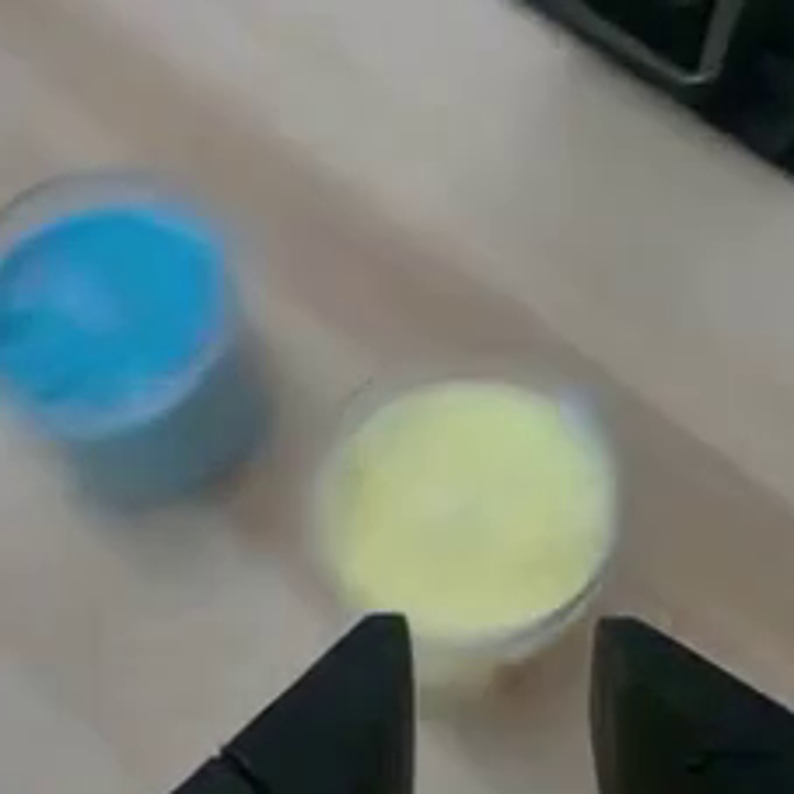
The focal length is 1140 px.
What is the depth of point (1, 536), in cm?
22.9
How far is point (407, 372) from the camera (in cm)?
24.0
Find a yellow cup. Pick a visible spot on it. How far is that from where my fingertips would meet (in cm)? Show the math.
Where the fingertips would meet: at (507, 664), depth ≈ 11.0 cm
Yellow cup: at (466, 508), depth ≈ 18.3 cm
Forward = object depth - fingertip depth = 18.3 - 11.0 = 7.3 cm
Right of the fingertips ≈ 0.0 cm
Down from the fingertips ≈ -1.2 cm
Total distance = sqrt(forward^2 + right^2 + down^2) = sqrt(7.3^2 + 0.0^2 + (-1.2)^2) = 7.4 cm
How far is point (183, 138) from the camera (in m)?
0.271
